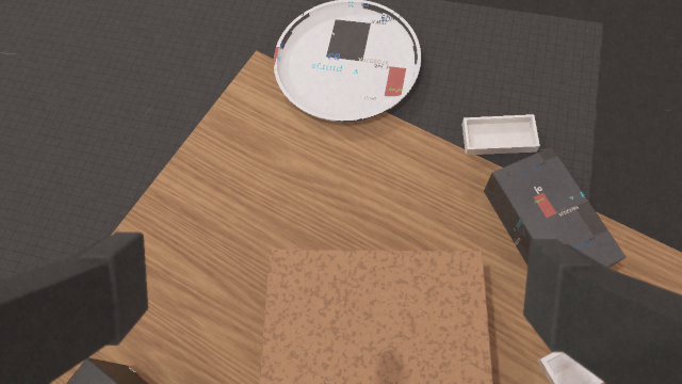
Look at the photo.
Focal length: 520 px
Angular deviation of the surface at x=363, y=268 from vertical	90 degrees
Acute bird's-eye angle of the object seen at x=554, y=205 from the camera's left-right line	67 degrees
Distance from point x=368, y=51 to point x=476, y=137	0.16 m
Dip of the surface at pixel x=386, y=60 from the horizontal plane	0 degrees
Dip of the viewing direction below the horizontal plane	67 degrees
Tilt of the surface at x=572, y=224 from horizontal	0 degrees
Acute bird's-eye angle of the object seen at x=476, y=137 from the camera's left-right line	1 degree
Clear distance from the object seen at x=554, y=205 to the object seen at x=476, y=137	0.02 m
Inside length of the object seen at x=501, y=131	0.07 m
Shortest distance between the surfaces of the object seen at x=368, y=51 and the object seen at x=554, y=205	0.13 m
